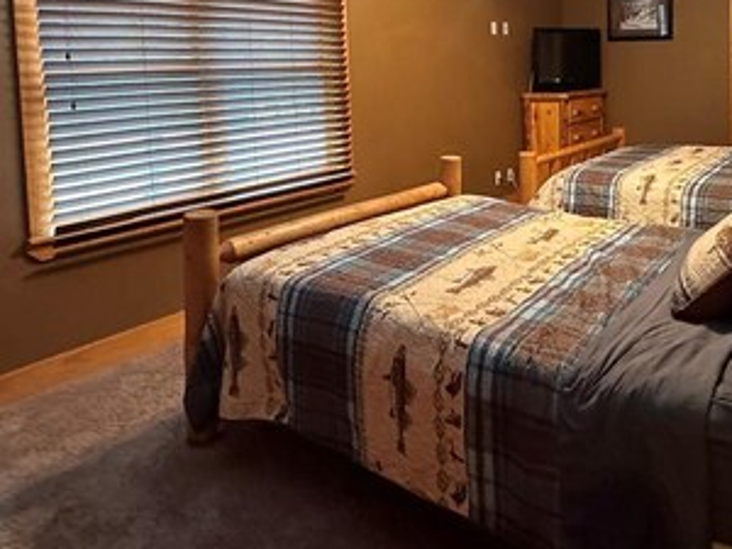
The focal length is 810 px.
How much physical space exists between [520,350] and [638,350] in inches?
10.4

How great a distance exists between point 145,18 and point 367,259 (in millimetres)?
1929

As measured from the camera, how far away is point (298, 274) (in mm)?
2403

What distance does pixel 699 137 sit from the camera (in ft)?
21.1

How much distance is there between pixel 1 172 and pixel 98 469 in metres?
1.35

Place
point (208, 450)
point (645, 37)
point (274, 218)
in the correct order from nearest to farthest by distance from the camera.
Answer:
point (208, 450)
point (274, 218)
point (645, 37)

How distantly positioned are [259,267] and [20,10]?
5.30 ft

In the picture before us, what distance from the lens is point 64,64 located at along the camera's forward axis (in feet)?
11.5

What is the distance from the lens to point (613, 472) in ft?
5.20

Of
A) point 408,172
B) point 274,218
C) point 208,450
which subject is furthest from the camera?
point 408,172

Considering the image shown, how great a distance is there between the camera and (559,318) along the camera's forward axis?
6.55 feet

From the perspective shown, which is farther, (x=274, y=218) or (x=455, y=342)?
(x=274, y=218)

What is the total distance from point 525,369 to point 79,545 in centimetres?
129

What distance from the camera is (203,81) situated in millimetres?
4068

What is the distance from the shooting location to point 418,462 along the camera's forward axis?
6.57ft

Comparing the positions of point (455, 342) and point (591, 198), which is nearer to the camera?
point (455, 342)

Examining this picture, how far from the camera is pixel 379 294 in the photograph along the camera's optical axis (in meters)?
2.21

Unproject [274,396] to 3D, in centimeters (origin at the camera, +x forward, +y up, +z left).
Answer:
(239, -35, 25)

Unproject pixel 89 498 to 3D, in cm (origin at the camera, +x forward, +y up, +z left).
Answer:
(248, -64, 78)

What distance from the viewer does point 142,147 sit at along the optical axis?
3.85 meters

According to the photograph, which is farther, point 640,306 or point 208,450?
point 208,450

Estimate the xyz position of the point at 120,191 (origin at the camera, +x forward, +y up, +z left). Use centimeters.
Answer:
(377, 38, 107)

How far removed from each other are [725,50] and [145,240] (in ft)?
15.6
